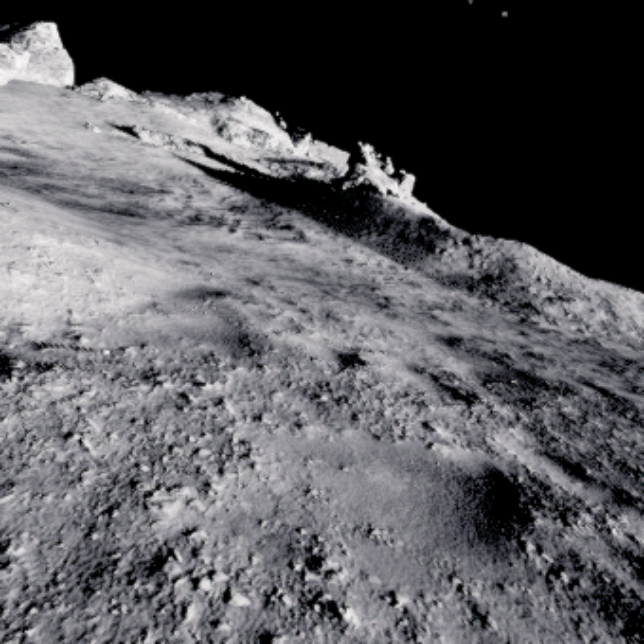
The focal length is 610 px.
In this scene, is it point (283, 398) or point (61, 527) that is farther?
point (283, 398)

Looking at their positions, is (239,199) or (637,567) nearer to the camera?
(637,567)

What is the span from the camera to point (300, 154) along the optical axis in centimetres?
5984

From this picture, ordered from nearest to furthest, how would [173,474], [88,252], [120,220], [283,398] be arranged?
[173,474] < [283,398] < [88,252] < [120,220]

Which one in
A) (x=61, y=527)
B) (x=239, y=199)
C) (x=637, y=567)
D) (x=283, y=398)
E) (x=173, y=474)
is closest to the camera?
(x=61, y=527)

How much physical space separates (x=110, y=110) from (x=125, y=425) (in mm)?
44565

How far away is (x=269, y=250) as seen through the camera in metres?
17.4

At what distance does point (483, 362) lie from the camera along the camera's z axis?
27.1 feet

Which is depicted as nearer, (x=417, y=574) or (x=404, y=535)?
(x=417, y=574)

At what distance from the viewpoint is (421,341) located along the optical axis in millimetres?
8454

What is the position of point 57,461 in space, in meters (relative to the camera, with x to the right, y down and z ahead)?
(-1.26, 0.65, 2.83)

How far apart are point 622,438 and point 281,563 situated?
4.55m

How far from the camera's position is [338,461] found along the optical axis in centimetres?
367

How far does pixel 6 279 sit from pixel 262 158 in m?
47.6

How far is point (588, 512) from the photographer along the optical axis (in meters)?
4.10

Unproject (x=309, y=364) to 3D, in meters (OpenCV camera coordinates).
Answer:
(-0.13, 0.34, 5.30)

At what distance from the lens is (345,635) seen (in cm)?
235

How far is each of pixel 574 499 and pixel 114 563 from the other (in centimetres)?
307

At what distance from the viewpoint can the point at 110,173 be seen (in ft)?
86.6

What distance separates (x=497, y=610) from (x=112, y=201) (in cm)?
1922

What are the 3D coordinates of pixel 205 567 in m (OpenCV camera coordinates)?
(-0.47, 0.94, 2.45)

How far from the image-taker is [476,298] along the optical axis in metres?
20.7

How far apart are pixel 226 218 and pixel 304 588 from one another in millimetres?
22740
